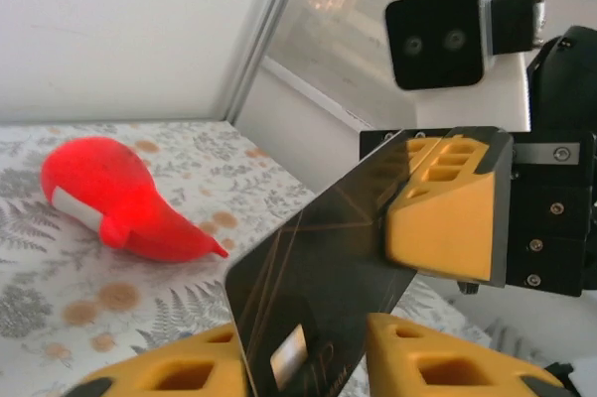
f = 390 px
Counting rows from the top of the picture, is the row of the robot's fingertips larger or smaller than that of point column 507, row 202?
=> larger
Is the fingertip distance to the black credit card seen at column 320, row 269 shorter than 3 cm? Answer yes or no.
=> yes
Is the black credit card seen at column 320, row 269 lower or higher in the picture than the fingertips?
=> higher
